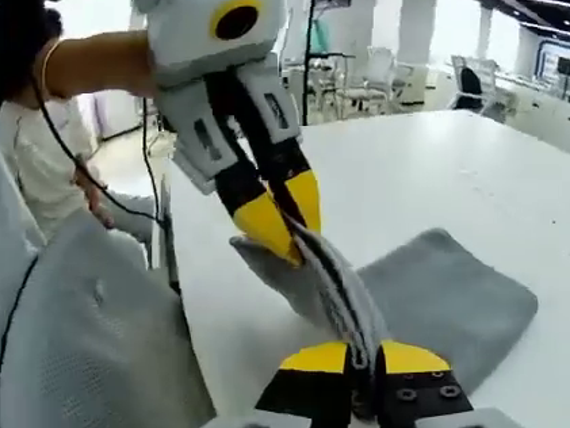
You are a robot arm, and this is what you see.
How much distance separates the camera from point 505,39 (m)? 4.28
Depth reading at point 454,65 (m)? 1.95
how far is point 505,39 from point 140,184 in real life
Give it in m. 7.63
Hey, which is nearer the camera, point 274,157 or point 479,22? point 274,157
